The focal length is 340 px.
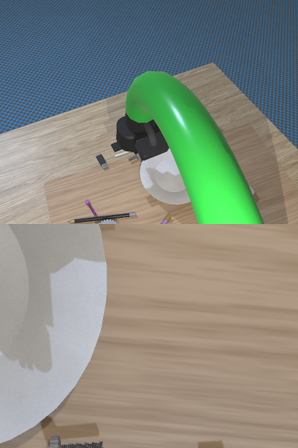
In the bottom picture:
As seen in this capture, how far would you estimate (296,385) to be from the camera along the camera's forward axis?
180 millimetres

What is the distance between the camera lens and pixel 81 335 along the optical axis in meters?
0.14

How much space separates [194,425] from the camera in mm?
174

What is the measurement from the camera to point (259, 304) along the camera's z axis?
0.558ft

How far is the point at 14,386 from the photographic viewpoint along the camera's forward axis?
0.14m

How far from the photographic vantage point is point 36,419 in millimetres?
144
